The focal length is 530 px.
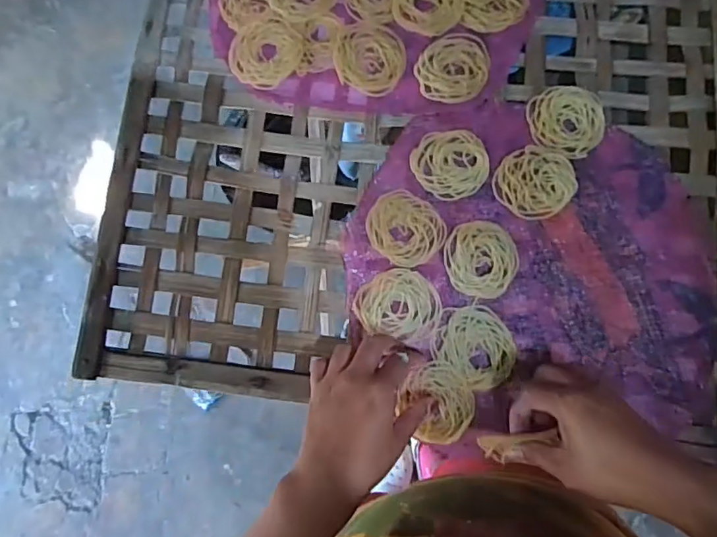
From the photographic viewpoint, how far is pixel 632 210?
19.46 inches

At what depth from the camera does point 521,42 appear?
0.536m

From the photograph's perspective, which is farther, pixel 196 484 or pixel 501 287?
pixel 196 484

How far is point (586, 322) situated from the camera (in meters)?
0.470

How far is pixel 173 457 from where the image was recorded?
133.4 centimetres

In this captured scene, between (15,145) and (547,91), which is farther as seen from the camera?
(15,145)

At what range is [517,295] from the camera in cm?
47.9

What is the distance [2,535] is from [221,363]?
1241 millimetres

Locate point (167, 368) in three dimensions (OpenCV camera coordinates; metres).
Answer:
(-0.173, 0.091, 0.474)

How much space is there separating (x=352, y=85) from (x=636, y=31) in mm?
297

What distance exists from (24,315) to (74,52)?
80.7 centimetres

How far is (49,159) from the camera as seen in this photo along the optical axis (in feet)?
4.976

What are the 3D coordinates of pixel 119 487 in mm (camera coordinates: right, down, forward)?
(-595, 545, 1309)

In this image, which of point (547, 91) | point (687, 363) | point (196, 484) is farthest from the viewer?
point (196, 484)

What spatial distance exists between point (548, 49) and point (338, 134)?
0.235m

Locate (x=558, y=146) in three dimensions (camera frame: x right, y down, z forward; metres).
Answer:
(0.194, -0.119, 0.510)

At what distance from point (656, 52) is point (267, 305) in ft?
1.534

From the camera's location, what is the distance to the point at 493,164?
1.681ft

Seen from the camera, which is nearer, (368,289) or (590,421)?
(590,421)

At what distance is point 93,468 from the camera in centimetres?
134.4

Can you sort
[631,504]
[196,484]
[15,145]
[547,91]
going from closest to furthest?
[631,504] < [547,91] < [196,484] < [15,145]

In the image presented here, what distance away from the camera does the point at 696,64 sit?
0.523 m

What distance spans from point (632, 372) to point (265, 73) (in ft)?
1.463
